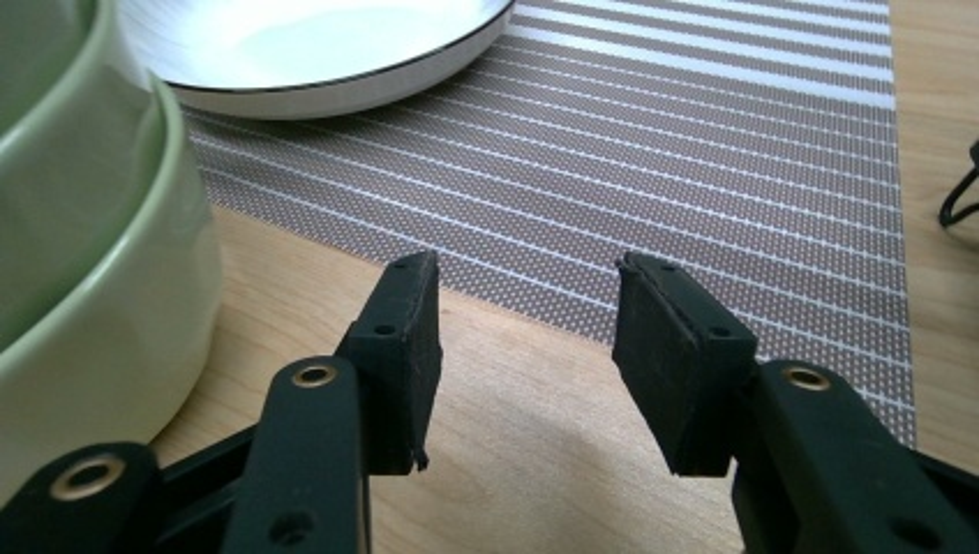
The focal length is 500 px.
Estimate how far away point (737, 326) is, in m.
0.072
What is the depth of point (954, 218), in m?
0.160
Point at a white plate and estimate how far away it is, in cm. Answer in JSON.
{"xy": [259, 58], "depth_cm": 23.2}
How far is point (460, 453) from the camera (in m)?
0.122
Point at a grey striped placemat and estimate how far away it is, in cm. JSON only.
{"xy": [668, 130], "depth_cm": 19.7}
